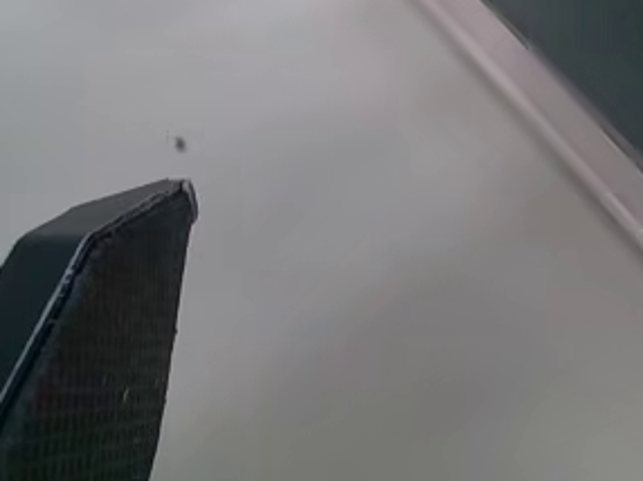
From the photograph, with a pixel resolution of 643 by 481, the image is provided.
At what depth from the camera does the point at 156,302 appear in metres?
0.091

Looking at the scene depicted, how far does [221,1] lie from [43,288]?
1.057 feet

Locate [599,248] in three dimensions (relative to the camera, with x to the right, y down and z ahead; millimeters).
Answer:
(90, 2, 284)

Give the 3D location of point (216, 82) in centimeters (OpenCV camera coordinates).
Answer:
(-4.1, -6.2, 34.7)

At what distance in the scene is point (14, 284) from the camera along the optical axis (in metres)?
0.074

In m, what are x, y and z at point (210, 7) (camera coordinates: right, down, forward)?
(-0.047, -0.100, 0.375)

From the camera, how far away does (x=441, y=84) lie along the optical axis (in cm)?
33.6

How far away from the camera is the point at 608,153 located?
0.872 ft

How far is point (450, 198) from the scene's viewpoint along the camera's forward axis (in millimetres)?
304

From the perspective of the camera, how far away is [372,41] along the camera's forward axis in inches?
14.01

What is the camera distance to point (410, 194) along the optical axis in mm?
306

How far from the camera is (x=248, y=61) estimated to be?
353mm

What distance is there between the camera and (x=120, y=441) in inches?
3.15
